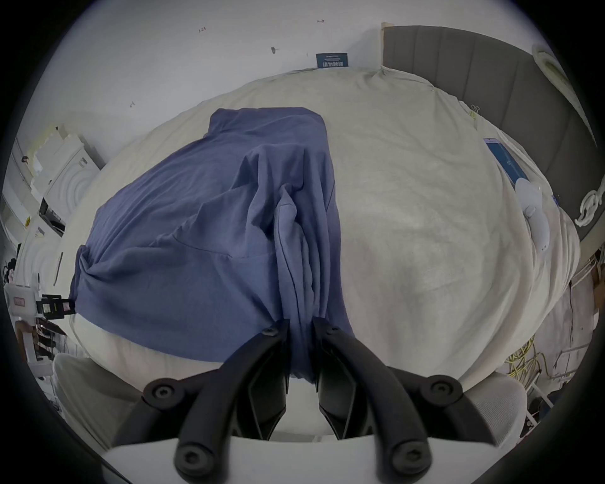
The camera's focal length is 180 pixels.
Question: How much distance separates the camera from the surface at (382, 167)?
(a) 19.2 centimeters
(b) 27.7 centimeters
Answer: a

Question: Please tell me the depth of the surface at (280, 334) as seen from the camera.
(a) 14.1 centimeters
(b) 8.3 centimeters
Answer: b

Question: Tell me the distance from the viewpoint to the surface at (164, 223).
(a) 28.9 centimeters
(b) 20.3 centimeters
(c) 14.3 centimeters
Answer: b

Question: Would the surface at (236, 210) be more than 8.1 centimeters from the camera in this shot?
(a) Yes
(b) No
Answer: a

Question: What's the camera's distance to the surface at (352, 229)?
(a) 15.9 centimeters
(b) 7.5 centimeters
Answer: a

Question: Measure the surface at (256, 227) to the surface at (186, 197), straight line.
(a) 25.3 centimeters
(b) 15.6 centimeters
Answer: b

